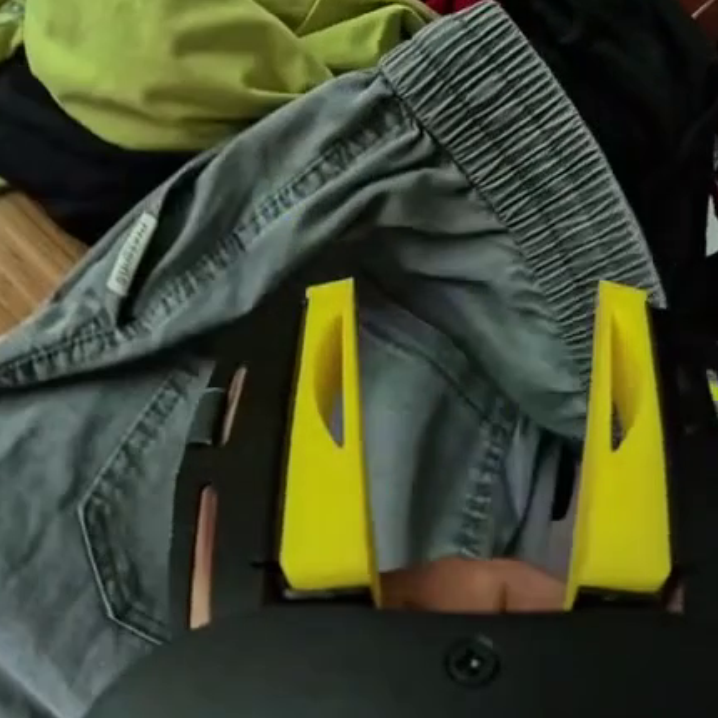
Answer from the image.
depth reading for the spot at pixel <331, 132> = 0.163 m
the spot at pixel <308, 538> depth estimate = 0.072 m
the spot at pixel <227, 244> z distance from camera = 0.171 m
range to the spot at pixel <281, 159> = 0.166 m
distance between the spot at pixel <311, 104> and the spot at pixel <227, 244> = 0.060 m
